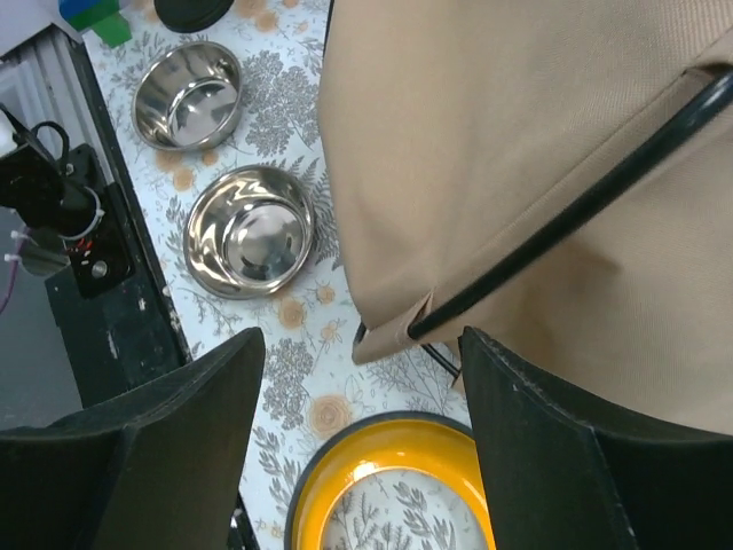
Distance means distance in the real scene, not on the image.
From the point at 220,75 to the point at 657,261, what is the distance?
0.515 metres

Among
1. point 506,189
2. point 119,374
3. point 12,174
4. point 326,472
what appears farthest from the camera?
point 119,374

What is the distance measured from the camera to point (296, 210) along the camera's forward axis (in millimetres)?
472

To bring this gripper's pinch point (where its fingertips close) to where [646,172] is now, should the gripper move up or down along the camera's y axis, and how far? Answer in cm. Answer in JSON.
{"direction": "up", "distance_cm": 4.3}

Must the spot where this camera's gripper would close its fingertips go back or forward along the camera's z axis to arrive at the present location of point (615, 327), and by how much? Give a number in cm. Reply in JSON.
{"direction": "forward", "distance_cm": 3.1}

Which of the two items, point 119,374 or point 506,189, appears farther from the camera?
point 119,374

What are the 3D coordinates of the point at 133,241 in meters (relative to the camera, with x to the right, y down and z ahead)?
(-0.269, -0.045, 0.514)

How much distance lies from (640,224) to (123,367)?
493mm

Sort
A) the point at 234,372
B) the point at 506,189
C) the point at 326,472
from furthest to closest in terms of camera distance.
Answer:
the point at 326,472 > the point at 506,189 > the point at 234,372

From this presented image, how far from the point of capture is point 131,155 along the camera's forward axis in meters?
0.544

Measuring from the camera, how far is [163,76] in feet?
1.708

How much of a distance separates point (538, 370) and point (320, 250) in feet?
1.207

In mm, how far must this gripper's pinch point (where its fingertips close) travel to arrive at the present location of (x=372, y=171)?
109

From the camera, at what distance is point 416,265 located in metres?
0.188

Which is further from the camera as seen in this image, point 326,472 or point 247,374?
point 326,472

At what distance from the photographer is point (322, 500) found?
35.8 centimetres

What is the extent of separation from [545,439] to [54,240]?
24.56 inches

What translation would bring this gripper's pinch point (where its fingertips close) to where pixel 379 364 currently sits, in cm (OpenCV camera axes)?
(1.3, 5.9, 26.8)

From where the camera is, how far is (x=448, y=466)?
1.126 feet

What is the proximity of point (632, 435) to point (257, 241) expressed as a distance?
444 millimetres

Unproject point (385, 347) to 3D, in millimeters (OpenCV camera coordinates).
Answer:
(8, 29, 193)

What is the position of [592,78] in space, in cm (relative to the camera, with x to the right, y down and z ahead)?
(6.3, -5.6, 12.4)

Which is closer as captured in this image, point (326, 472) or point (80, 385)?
point (326, 472)

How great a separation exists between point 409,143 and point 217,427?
0.172 meters

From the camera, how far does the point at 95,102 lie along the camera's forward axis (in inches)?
22.97

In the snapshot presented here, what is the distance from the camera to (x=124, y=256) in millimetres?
506

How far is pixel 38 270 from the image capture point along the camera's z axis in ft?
1.757
